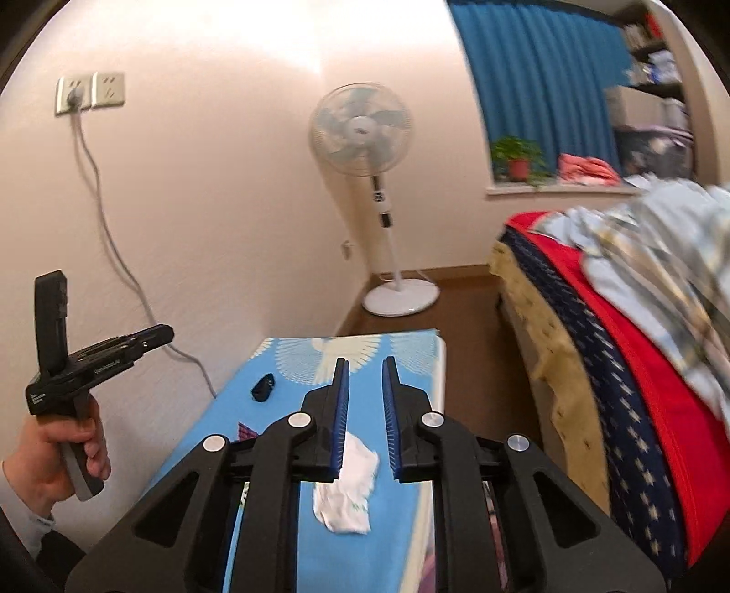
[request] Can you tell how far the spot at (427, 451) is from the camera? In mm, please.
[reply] 68 mm.
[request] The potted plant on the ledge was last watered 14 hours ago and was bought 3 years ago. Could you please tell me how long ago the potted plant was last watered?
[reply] 14 hours ago
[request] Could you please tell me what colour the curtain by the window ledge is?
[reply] The curtain is blue.
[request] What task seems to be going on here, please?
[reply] A gripper is being held over a table, apparently to pick up or tidy the items on it.
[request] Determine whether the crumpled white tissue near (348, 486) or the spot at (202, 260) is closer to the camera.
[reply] The crumpled white tissue near (348, 486).
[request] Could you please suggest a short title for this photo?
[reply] Gripper over a bedroom table
